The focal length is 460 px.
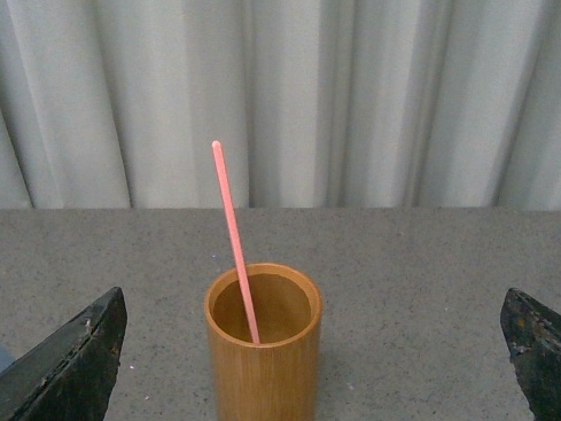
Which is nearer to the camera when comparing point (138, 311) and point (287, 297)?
point (287, 297)

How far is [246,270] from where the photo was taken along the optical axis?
34.2cm

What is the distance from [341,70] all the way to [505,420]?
425mm

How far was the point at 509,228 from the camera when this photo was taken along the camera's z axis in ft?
2.022

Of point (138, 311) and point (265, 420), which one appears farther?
point (138, 311)

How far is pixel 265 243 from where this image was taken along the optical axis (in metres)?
0.580

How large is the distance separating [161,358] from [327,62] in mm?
387

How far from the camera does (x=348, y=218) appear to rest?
2.079ft

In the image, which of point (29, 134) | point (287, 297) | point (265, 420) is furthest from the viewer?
point (29, 134)

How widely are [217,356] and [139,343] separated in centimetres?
17.2

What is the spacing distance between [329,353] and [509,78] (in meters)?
0.407

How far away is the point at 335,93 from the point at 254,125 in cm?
11.8

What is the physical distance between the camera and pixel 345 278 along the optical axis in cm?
52.7

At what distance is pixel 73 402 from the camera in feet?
0.256

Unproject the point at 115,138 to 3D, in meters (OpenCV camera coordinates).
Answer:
(-0.221, -0.097, 0.601)

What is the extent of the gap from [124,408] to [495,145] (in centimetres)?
54.6

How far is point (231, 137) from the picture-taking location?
1.980 ft

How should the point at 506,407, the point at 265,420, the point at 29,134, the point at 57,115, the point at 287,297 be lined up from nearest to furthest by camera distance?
the point at 265,420 → the point at 287,297 → the point at 506,407 → the point at 57,115 → the point at 29,134

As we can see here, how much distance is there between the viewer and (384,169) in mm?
644

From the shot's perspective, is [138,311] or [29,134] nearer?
[138,311]

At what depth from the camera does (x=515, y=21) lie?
537mm

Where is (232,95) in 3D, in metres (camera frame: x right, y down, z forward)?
(-0.061, -0.146, 0.574)

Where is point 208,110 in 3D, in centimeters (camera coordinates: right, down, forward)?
(-9.1, -12.6, 57.1)
